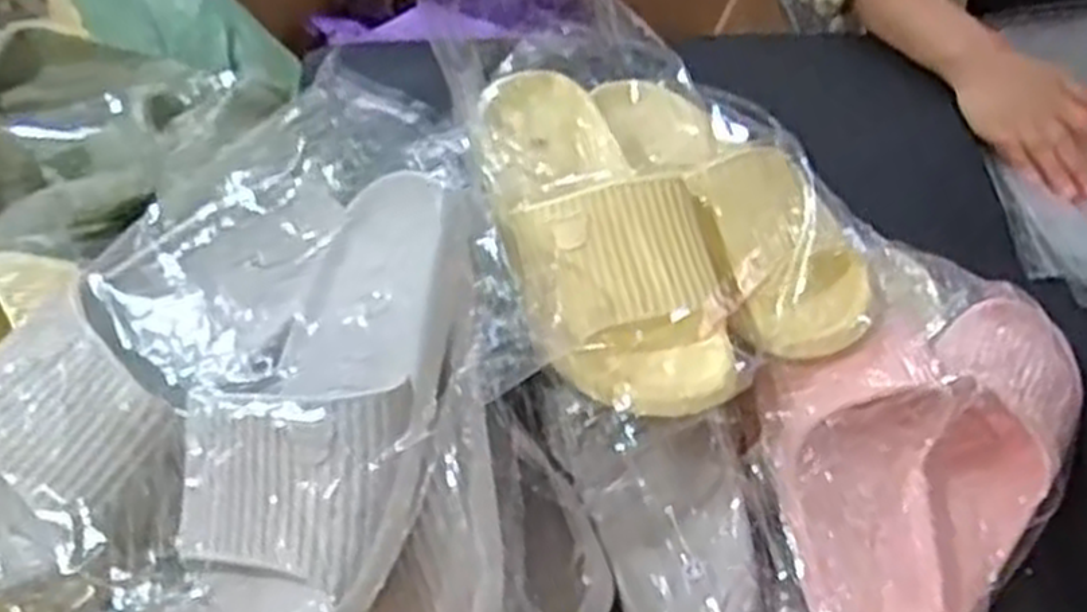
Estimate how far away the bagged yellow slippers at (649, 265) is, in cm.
65.5
